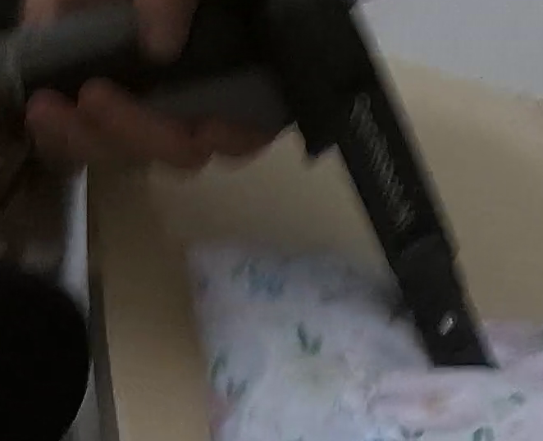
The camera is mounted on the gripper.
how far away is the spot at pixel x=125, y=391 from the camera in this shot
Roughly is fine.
18 centimeters
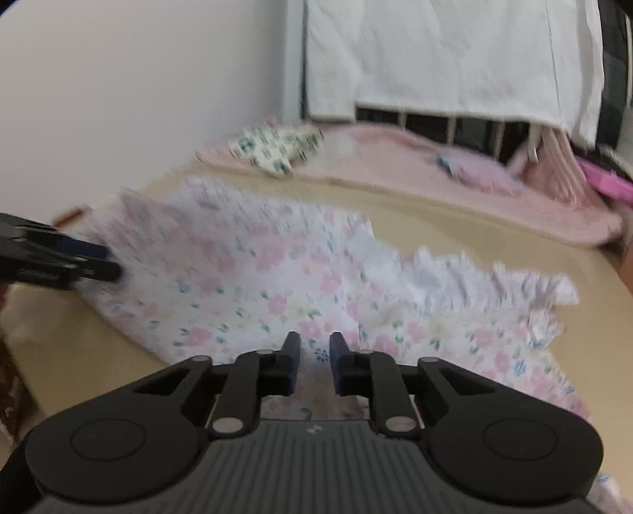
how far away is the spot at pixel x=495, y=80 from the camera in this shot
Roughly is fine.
46 centimeters
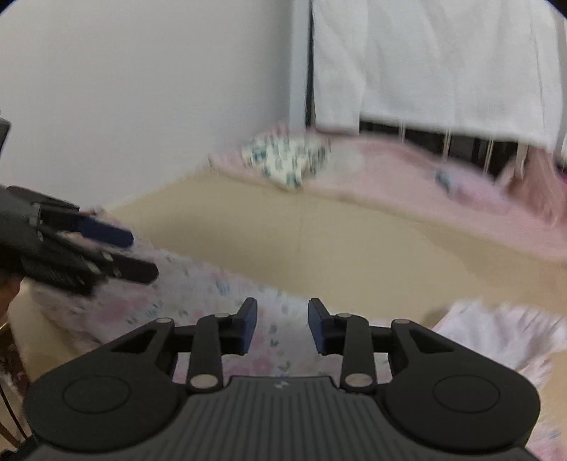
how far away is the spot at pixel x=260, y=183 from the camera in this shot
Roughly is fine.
50 centimeters
